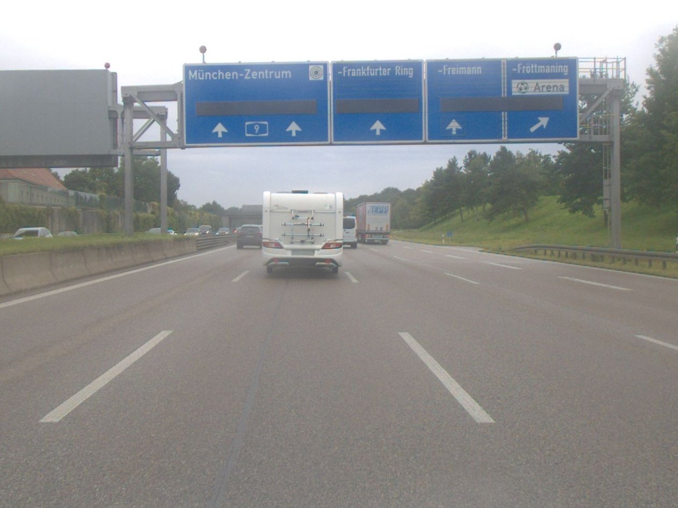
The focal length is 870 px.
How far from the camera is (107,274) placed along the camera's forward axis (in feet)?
87.1

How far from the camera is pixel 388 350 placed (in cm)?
1102

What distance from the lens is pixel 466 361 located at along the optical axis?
9999 mm

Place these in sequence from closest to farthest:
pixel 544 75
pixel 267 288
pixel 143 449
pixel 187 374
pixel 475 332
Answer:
pixel 143 449 < pixel 187 374 < pixel 475 332 < pixel 267 288 < pixel 544 75

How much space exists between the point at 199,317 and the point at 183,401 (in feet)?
23.3

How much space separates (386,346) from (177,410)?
456cm

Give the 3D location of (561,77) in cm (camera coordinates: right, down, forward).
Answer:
(1047, -791, 4064)

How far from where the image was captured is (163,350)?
10781mm

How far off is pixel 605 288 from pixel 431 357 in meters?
14.2

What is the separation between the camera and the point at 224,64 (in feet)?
134

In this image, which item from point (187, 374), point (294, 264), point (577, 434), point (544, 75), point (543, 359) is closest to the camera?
point (577, 434)

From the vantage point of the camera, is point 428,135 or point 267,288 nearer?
point 267,288

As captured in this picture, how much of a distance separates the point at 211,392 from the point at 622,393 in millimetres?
3860

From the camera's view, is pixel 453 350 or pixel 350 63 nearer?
pixel 453 350

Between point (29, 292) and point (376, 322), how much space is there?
9.35 m

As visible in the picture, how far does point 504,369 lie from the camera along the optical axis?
9.41 meters

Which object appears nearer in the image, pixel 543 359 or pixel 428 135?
pixel 543 359

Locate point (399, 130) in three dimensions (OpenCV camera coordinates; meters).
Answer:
(2.86, -5.55, 40.80)

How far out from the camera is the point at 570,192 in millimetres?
74131

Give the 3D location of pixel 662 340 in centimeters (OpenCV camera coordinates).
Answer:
(452, 116, 1224)

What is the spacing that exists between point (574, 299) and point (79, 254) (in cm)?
1391

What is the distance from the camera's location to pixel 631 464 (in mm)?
5687

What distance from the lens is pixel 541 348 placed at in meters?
11.3
